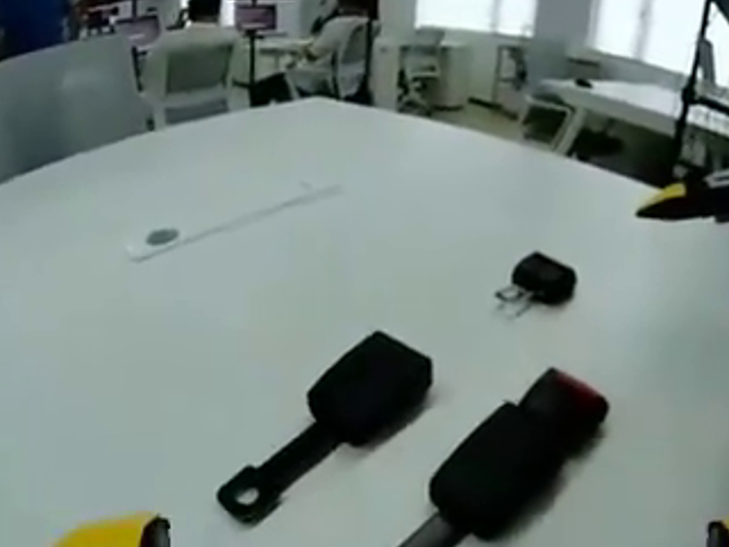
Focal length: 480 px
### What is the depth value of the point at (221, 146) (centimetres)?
The point at (221, 146) sits about 83 cm away.

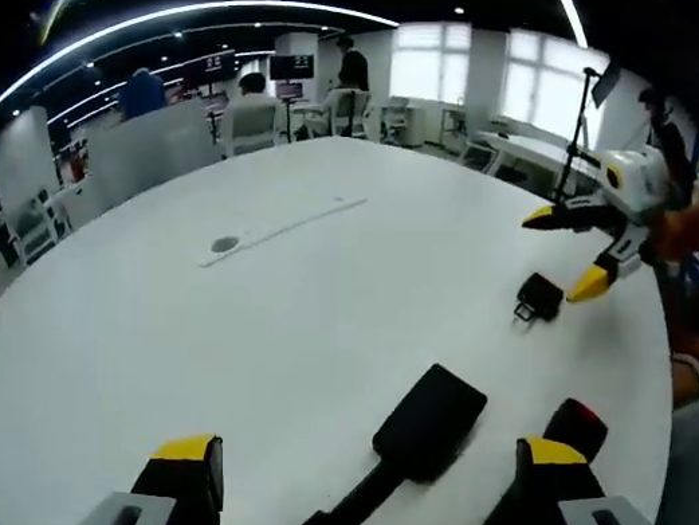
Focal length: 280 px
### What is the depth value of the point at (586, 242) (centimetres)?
The point at (586, 242) sits about 43 cm away.

